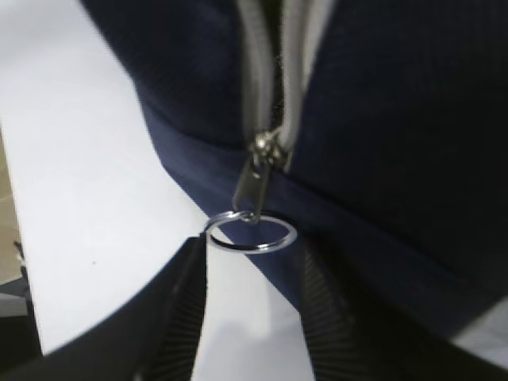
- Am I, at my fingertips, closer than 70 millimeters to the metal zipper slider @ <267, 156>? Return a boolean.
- True
